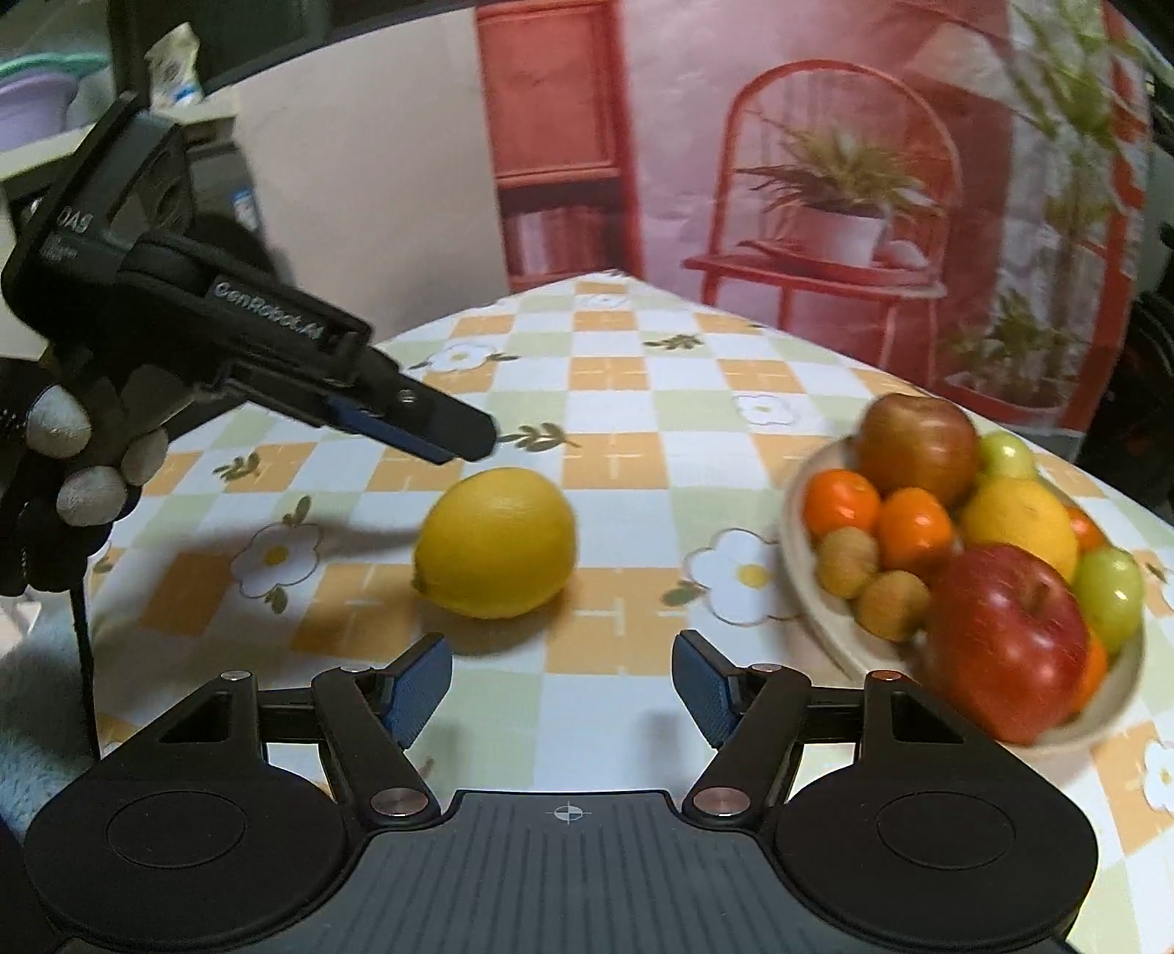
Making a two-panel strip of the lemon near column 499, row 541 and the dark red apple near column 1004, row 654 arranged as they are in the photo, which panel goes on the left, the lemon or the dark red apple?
The lemon.
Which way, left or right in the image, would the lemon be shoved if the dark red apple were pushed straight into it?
Left.
